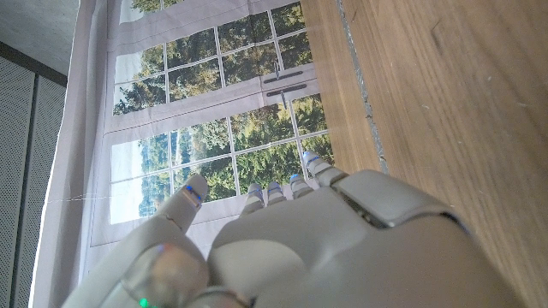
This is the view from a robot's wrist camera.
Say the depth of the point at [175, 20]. roughly 72.1 centimeters
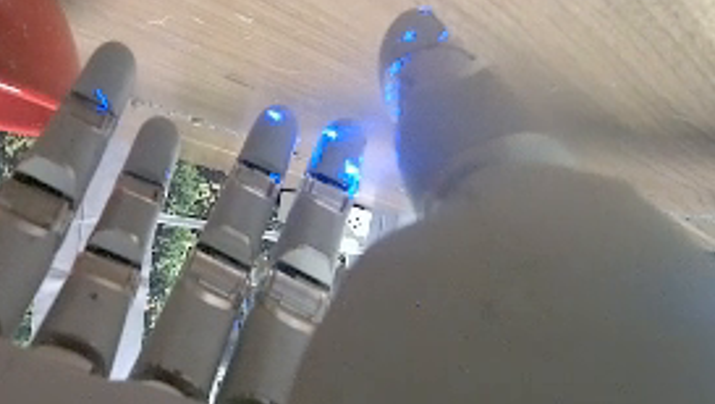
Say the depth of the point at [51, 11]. roughly 19.2 centimeters
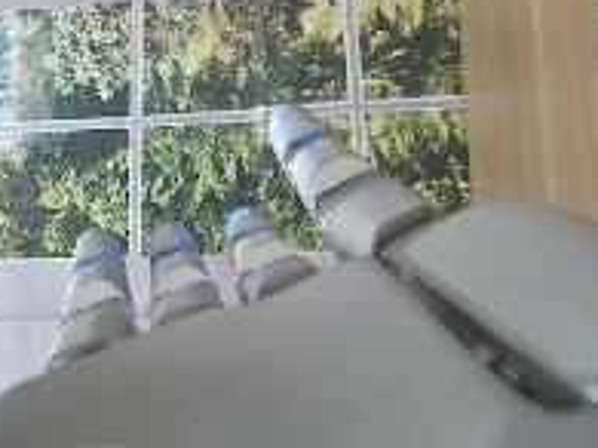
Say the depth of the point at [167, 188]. roughly 59.5 centimeters
